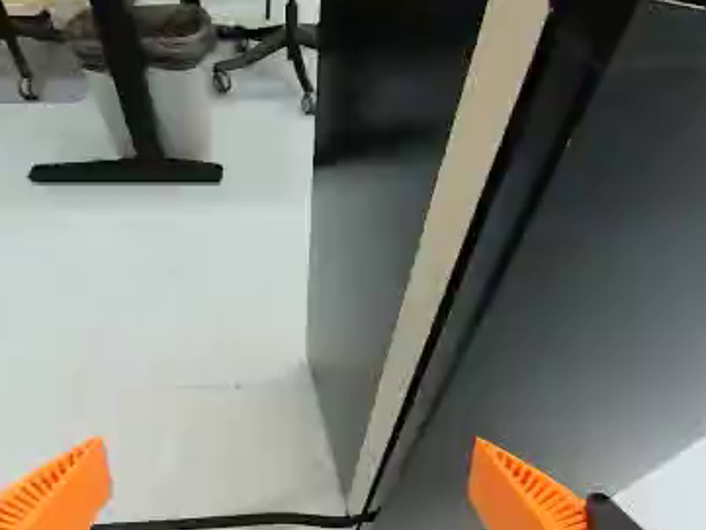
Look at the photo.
I'm trying to figure out if the dark door @ (685, 212) or the dark side panel @ (403, 90) is closer to the camera. Which?

the dark door

I'd like to know the distance between the surface at (425, 284) and the surface at (178, 108).

121.0 cm

How far away from the viewer does the surface at (638, 243) sit?

29.6 cm

I'm wondering how far the surface at (55, 45) is from the surface at (638, 243).

252.4 cm

What's the z-distance of the surface at (251, 98) from the camera?

184.7 cm

Distance of the surface at (425, 284) from the lens?

37.7 cm

